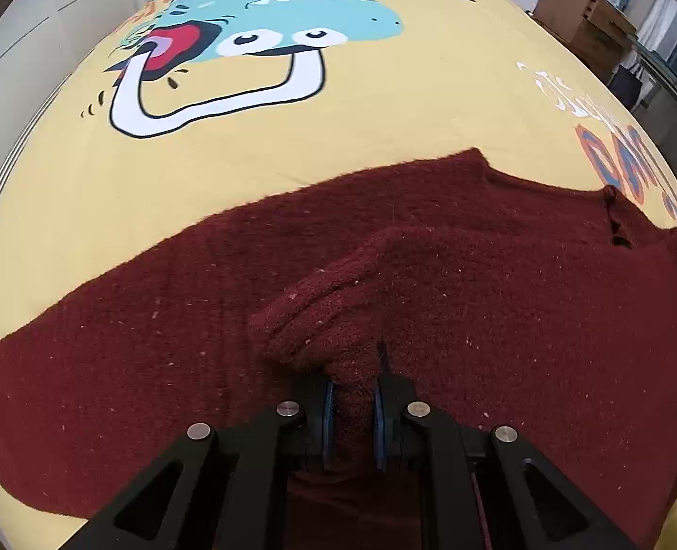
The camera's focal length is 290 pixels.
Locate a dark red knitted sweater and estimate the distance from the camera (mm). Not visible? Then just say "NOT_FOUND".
515,298, 141 mm
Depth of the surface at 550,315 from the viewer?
about 140 mm
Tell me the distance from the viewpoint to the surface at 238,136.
about 193 mm
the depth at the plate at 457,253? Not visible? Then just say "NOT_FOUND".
NOT_FOUND
